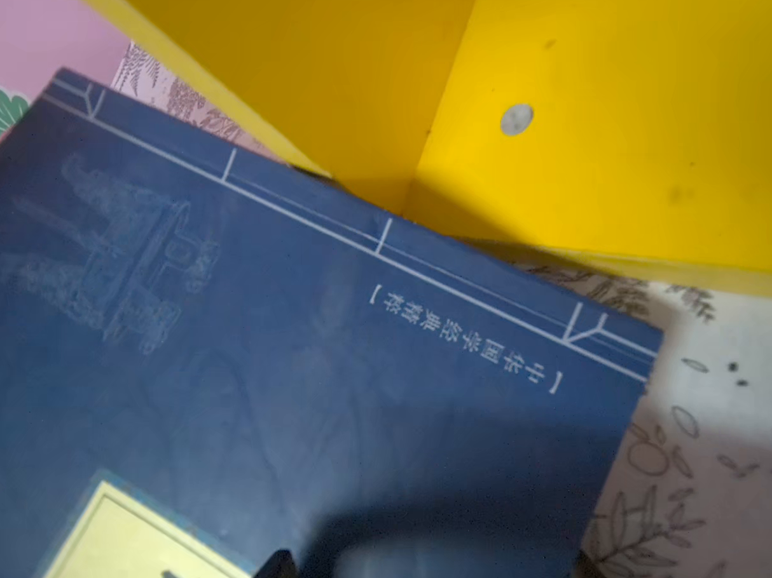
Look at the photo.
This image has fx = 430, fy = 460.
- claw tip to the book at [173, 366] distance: 7.7 centimeters
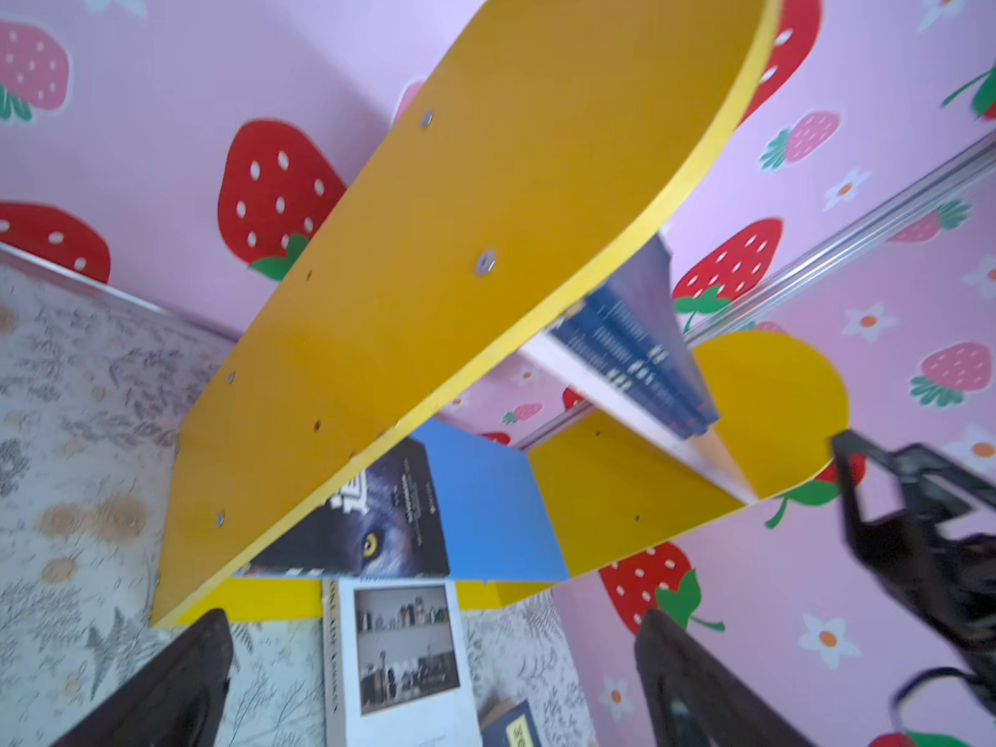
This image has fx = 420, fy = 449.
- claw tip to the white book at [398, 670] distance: 43.1 centimeters
